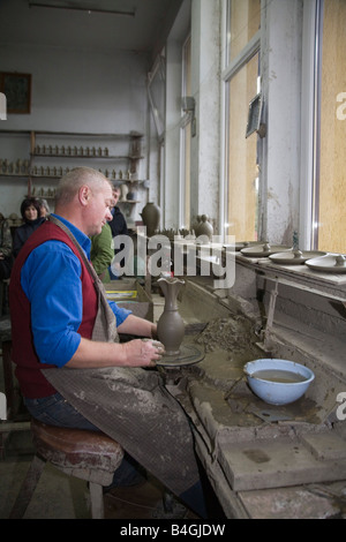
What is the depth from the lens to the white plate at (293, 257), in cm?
246.7
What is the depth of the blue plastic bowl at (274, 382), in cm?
160.8
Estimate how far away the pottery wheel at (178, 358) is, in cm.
216.6
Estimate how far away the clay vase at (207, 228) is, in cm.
459.0
